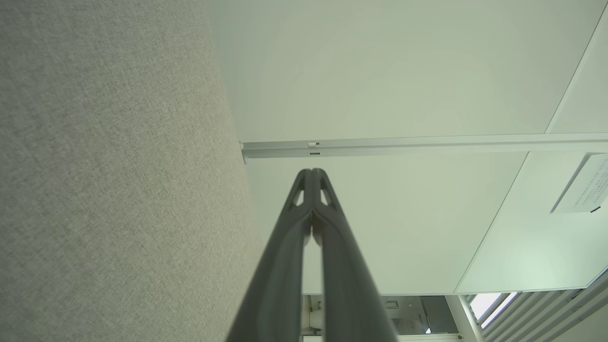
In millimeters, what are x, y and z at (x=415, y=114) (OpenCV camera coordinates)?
(297, -134, 621)

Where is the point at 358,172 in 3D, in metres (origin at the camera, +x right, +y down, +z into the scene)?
(0.174, 0.028, 0.760)

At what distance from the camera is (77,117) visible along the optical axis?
0.128m

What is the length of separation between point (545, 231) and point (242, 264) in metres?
1.128

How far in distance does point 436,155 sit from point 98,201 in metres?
0.767

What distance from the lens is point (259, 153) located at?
2.452 feet

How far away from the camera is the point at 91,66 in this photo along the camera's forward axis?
0.138 meters

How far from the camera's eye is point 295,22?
1.717 ft

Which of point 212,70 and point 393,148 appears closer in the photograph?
point 212,70

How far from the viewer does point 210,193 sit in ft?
0.930

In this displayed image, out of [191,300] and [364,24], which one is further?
[364,24]

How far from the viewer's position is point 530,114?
0.591m

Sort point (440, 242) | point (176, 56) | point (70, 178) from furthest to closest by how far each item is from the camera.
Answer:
point (440, 242) > point (176, 56) > point (70, 178)

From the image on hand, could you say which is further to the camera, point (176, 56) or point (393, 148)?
point (393, 148)

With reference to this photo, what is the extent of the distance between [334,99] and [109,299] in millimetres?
580

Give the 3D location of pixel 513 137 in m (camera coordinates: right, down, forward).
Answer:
(0.578, -0.075, 0.626)

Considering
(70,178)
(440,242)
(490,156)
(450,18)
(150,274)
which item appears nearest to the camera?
(70,178)

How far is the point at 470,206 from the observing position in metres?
0.803

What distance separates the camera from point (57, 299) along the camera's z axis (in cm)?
11.4

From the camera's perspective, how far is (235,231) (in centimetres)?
35.8

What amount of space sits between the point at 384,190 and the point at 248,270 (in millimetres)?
546

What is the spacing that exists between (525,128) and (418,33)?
41.8 centimetres

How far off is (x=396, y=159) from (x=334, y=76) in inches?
12.76
